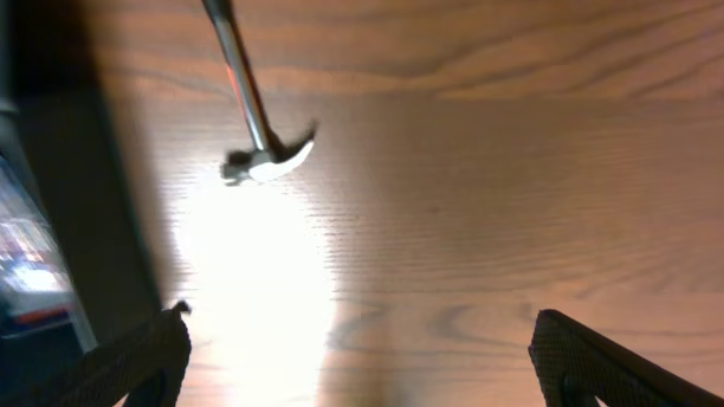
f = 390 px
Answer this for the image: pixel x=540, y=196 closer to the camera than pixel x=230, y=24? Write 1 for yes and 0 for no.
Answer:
0
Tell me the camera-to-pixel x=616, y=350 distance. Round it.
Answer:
0.07 m
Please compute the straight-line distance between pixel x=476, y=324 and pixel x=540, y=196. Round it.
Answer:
0.13 m
